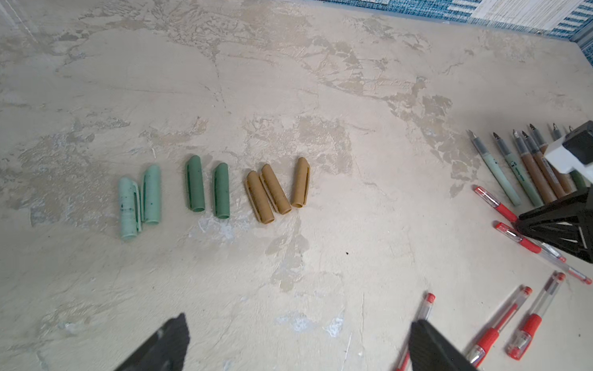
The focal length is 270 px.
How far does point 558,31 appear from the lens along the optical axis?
2.141ft

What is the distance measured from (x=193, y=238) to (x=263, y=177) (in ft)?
0.31

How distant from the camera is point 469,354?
0.29 metres

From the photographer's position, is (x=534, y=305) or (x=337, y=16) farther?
(x=337, y=16)

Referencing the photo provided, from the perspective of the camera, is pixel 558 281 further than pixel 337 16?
No

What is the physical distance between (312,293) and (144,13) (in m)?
0.40

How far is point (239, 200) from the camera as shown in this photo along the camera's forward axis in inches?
11.73

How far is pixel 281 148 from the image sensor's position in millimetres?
336

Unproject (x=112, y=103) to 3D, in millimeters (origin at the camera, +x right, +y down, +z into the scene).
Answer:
(-210, -87, 305)

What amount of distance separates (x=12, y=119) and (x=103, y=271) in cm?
18.1

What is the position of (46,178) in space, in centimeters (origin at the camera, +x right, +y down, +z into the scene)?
(-24.3, -0.6, 26.1)

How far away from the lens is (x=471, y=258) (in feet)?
1.12

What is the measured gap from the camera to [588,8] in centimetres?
61.0

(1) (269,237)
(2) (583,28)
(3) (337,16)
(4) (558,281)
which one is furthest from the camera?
(2) (583,28)

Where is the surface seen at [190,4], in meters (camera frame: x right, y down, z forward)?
(-0.155, -0.249, 0.390)

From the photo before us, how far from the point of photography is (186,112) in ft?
1.06

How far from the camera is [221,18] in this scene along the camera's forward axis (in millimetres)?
395

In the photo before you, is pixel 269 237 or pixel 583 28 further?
pixel 583 28

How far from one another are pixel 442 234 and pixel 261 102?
0.939 ft

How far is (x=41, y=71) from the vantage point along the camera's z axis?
0.982ft

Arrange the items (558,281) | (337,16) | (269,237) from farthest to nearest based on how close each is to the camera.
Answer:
1. (337,16)
2. (558,281)
3. (269,237)

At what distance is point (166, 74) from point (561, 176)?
61.9cm

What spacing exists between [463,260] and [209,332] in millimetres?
308
